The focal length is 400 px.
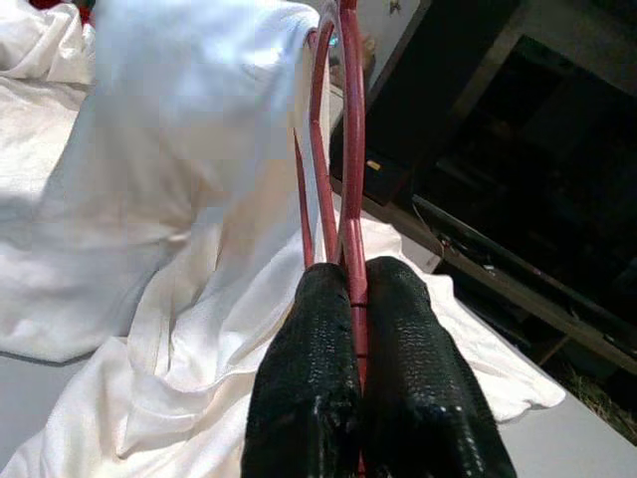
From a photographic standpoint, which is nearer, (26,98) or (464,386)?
(464,386)

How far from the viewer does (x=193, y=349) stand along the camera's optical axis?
287mm

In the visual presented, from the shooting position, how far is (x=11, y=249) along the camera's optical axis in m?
0.258

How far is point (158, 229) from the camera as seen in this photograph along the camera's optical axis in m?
0.273

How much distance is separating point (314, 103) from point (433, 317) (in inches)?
4.56

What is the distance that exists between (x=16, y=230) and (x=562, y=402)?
65.2 centimetres

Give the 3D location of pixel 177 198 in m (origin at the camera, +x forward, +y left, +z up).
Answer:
(0.259, 0.090, 0.024)

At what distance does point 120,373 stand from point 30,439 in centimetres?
5.0

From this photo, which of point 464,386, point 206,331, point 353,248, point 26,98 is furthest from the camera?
point 26,98

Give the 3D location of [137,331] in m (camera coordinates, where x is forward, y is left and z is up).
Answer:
(0.268, 0.120, -0.064)

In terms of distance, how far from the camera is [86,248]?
0.268 meters

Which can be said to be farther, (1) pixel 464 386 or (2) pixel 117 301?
(2) pixel 117 301

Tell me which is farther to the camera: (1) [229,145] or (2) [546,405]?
(2) [546,405]

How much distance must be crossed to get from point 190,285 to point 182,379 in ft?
0.217

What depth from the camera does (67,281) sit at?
0.853ft

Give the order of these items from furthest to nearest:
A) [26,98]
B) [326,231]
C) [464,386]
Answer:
[26,98] → [326,231] → [464,386]

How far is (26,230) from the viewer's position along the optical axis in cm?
26.7

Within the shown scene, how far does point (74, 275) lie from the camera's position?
0.264 metres

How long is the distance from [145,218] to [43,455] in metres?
0.139

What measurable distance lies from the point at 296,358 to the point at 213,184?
0.665 ft

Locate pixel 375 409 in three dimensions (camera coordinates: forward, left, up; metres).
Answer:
(0.061, -0.009, -0.026)

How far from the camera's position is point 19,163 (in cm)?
34.5

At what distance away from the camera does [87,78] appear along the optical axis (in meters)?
0.497
